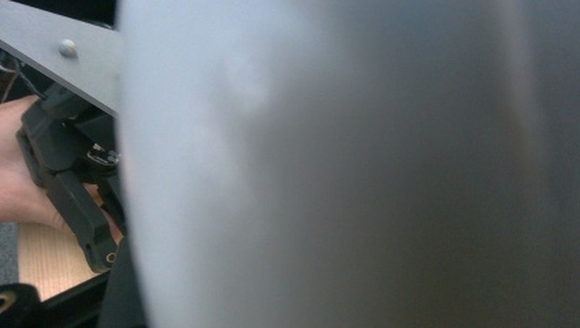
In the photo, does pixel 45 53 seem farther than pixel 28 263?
No

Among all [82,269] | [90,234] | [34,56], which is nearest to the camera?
[34,56]

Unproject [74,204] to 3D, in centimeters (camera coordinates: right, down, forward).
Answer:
(-10.8, 2.0, 14.8)

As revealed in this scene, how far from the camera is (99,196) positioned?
160 millimetres

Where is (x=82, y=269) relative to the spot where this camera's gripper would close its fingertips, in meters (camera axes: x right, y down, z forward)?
(-0.151, 0.064, 0.090)

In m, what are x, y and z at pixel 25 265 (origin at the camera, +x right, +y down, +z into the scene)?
(-0.182, 0.070, 0.204)

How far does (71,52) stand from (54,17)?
0.015 meters

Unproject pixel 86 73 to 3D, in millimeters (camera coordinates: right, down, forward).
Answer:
(-84, -38, 122)

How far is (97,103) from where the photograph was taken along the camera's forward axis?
12.3cm

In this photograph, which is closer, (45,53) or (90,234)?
(45,53)

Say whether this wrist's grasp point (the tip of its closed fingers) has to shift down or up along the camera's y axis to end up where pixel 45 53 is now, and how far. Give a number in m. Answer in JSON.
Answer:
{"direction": "up", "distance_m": 0.051}

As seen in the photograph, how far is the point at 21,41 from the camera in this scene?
110mm

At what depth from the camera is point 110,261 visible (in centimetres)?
15.1

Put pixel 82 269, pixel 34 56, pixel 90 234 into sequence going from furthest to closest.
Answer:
pixel 82 269 > pixel 90 234 > pixel 34 56

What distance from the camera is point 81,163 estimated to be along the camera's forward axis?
0.504 feet

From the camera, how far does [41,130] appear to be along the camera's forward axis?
0.470ft

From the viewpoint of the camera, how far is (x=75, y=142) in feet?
0.492

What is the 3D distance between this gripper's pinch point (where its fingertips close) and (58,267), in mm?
201

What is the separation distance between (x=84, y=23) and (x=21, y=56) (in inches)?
1.08

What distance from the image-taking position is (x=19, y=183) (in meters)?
0.161

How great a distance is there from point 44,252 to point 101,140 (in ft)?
0.410

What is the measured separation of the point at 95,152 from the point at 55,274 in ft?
0.360

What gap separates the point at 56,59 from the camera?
116 mm

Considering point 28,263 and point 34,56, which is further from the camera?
point 28,263

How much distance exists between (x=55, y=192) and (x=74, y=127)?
3.5 cm

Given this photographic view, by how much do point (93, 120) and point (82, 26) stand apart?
1.60 inches
